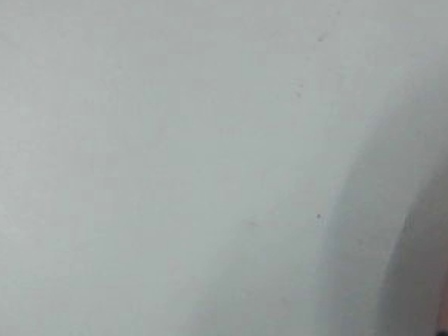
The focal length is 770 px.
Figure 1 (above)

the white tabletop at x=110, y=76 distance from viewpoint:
27cm
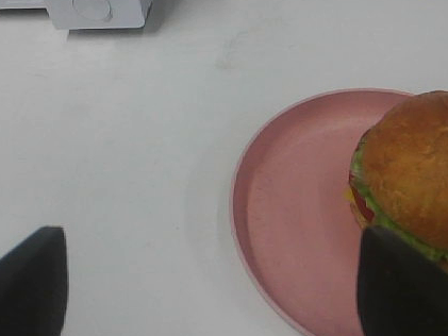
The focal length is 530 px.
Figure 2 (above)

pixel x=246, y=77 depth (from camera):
48cm
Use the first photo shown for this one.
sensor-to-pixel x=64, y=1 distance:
27cm
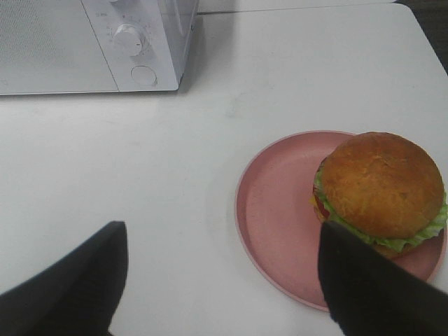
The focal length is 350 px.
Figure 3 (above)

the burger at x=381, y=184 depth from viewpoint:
29cm
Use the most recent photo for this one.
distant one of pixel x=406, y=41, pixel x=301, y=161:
pixel x=406, y=41
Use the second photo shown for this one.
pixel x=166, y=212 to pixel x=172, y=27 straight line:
22cm
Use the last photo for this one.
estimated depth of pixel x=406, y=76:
52cm
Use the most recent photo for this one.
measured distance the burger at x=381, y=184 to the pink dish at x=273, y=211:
13cm
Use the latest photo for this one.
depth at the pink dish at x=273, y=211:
39cm
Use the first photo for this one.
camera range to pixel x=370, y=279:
27cm
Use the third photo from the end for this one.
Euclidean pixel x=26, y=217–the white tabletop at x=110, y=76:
6cm
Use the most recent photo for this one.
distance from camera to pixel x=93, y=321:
9cm
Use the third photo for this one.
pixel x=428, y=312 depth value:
7cm
